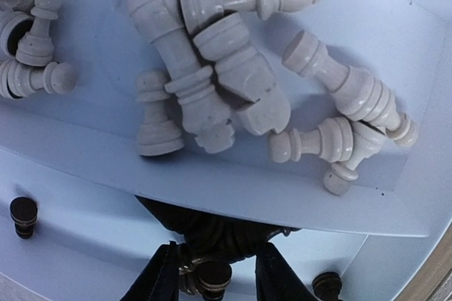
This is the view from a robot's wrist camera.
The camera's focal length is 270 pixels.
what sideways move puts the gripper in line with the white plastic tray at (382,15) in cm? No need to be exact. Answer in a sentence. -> I need to move sideways to line up with the white plastic tray, and the move is 6 cm to the right.
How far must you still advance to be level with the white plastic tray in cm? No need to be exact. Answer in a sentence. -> The forward offset of the white plastic tray from the gripper's fingertips along the approach axis is 2 cm.
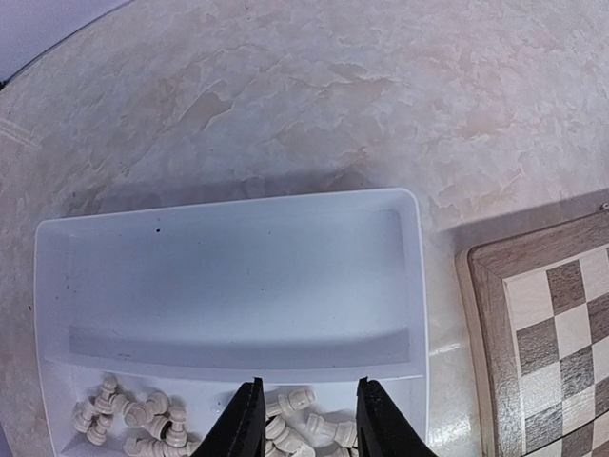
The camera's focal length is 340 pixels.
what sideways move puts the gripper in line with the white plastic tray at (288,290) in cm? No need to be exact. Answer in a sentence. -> I need to move sideways to line up with the white plastic tray, and the move is 1 cm to the left.
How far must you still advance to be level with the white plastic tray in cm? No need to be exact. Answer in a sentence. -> The forward offset of the white plastic tray from the gripper's fingertips along the approach axis is 11 cm.
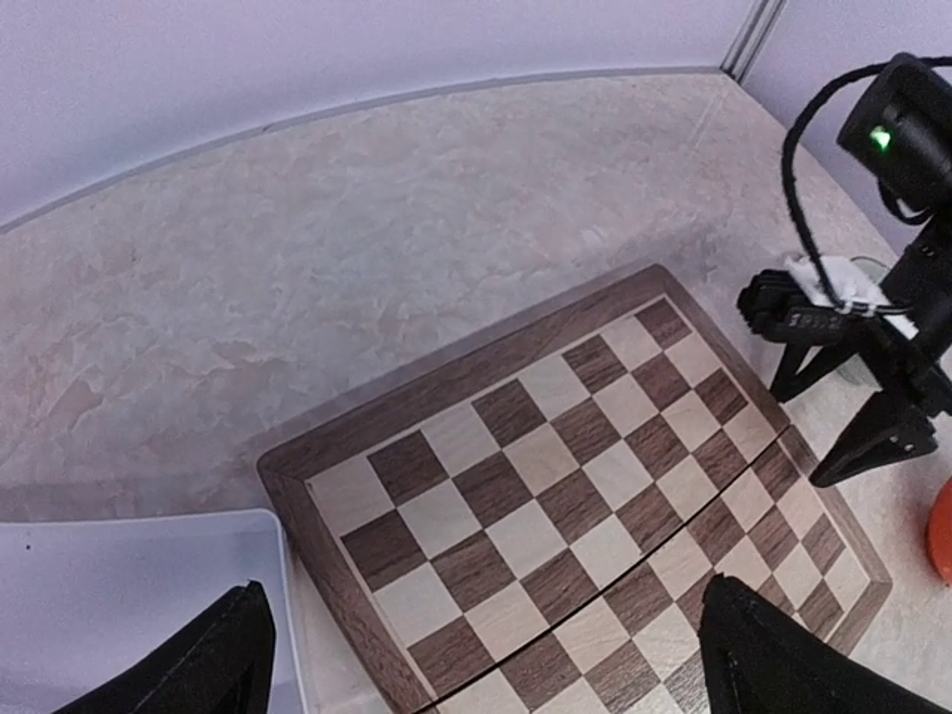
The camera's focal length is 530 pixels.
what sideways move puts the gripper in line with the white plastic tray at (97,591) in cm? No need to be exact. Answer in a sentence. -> I need to move sideways to line up with the white plastic tray, and the move is 20 cm to the left.
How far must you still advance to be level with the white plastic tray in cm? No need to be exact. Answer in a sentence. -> The forward offset of the white plastic tray from the gripper's fingertips along the approach axis is 7 cm.
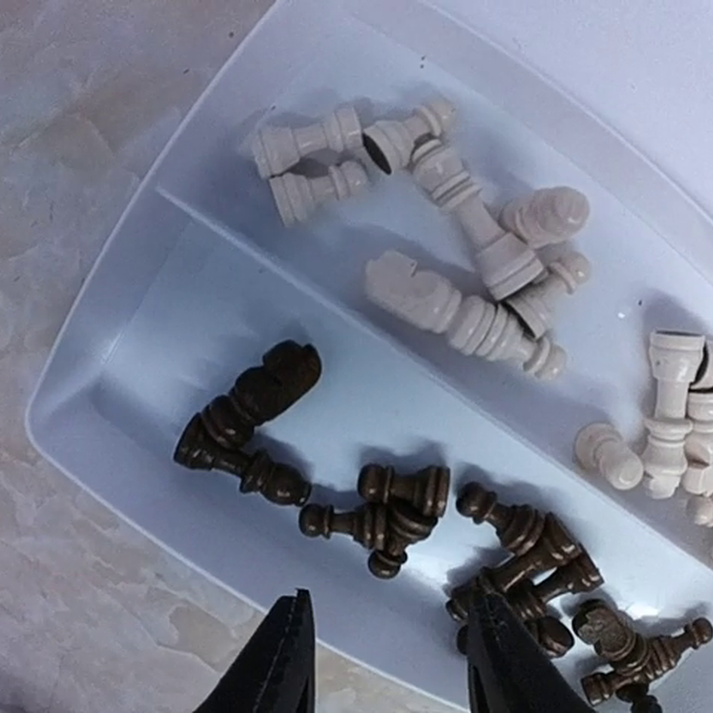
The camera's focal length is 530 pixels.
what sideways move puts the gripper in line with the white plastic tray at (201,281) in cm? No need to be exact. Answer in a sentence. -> I need to move sideways to line up with the white plastic tray, and the move is 6 cm to the left.
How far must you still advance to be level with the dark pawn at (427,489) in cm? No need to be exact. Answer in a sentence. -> The forward offset of the dark pawn at (427,489) from the gripper's fingertips along the approach axis is 6 cm.
